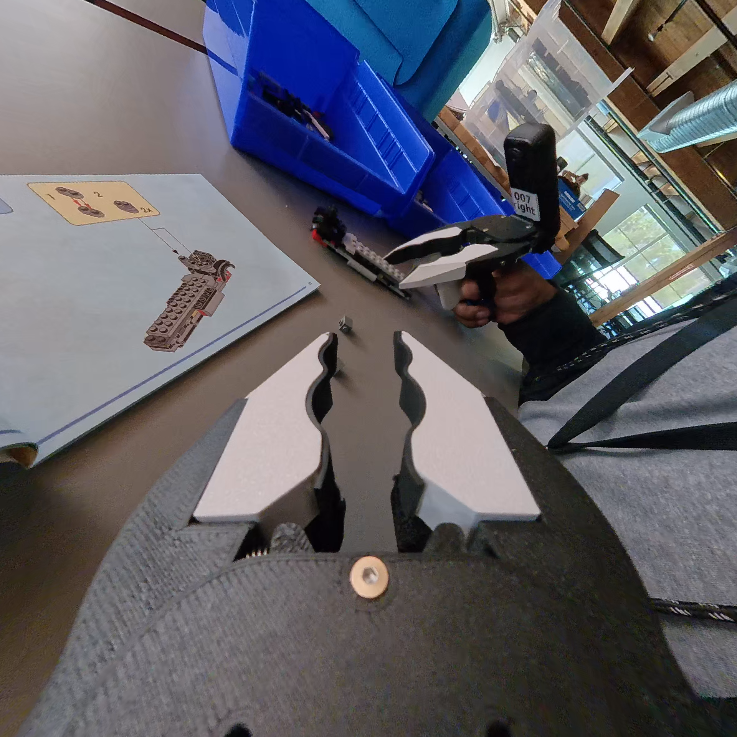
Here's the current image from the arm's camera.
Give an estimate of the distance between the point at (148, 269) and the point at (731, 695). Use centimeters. 34.4 cm
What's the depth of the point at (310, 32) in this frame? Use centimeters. 43.9 cm
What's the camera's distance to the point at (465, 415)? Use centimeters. 8.7 cm
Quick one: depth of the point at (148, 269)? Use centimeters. 16.9 cm
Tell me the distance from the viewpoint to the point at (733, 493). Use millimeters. 172 mm
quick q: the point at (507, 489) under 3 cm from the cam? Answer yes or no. no
